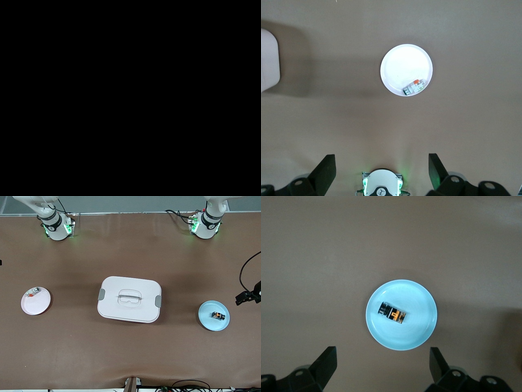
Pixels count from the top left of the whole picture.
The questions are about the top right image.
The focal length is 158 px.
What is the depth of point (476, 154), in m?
0.696
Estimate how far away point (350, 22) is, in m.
0.519
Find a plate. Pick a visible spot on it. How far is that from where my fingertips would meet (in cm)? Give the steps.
Where the fingertips would meet: pixel (382, 156), depth ~ 16.4 cm
Plate: pixel (401, 63), depth ~ 56.3 cm
Ahead = object depth - fingertip depth = 56.3 - 16.4 = 39.9 cm
Right of the fingertips ~ 4.5 cm
Down from the fingertips ~ -18.6 cm
Total distance = sqrt(ahead**2 + right**2 + down**2) = sqrt(39.9**2 + 4.5**2 + (-18.6)**2) = 44.3 cm
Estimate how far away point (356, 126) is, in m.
0.654
